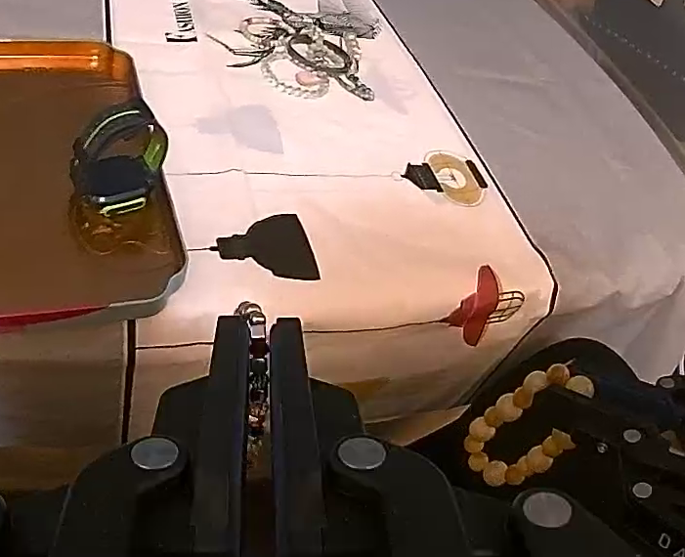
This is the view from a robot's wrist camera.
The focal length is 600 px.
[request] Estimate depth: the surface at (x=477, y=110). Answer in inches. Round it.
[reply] 23 in from the camera.
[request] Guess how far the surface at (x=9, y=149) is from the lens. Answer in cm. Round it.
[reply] Around 36 cm.
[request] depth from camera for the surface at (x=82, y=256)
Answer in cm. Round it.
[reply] It's 33 cm away.
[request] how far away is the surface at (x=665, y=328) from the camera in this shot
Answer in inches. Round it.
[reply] 24 in from the camera.
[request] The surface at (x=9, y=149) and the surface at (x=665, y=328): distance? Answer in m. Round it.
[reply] It comes to 0.65 m.
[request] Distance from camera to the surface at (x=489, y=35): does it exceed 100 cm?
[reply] No.
